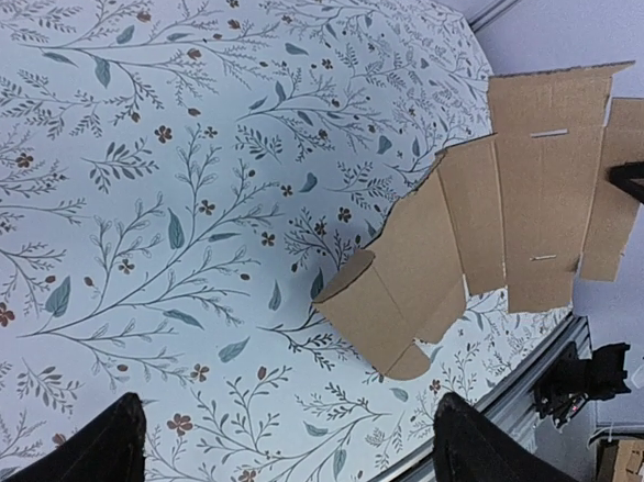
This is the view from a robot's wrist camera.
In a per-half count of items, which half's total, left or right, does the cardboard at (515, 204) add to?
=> right
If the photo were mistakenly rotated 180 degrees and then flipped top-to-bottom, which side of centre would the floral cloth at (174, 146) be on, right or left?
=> right
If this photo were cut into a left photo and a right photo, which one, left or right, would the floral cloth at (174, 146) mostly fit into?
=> left
